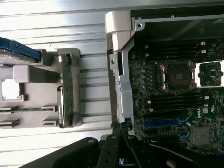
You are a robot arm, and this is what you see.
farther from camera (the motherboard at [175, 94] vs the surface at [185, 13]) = motherboard at [175, 94]
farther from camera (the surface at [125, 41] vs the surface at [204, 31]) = surface at [204, 31]
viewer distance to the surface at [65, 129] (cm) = 37.2
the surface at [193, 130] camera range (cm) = 35.8
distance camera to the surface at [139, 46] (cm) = 34.8
